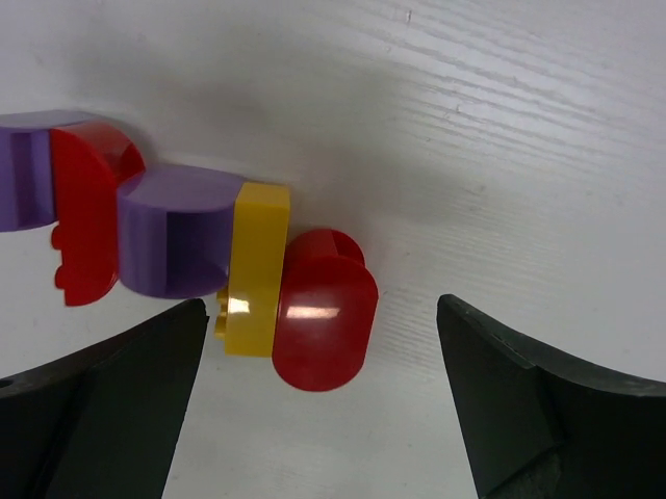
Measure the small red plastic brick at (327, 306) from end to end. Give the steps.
True span: about 6.6 cm
Endpoints: (317, 390), (337, 231)
Span in pixels = sqrt((337 - 317)^2 + (390 - 231)^2) = 160 px
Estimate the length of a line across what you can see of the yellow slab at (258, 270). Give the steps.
True span: about 1.8 cm
Endpoints: (230, 267), (281, 273)
Span in pixels = sqrt((281 - 230)^2 + (273 - 267)^2) = 51 px
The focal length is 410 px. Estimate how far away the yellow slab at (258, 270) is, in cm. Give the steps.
Distance from the camera = focal length * true span / span in pixels = 410 * 1.8 / 51 = 14.5 cm
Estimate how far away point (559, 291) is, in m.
0.179
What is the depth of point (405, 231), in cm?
17.6
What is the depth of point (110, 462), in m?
0.087
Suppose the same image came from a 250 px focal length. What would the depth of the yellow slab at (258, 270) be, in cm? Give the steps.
Distance from the camera = focal length * true span / span in pixels = 250 * 1.8 / 51 = 8.8 cm
